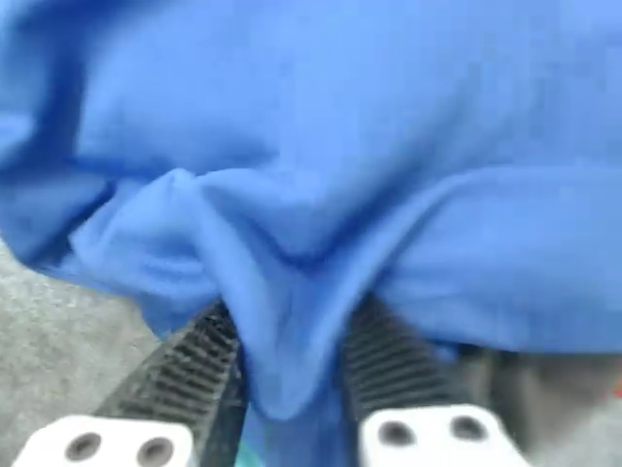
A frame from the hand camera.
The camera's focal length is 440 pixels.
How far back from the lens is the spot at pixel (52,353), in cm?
18.3cm

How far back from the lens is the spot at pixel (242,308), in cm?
11.2cm

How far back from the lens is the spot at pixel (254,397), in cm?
11.1cm

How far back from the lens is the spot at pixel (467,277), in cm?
12.4cm

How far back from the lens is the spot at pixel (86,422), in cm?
7.6cm

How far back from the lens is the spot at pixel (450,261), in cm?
12.3cm

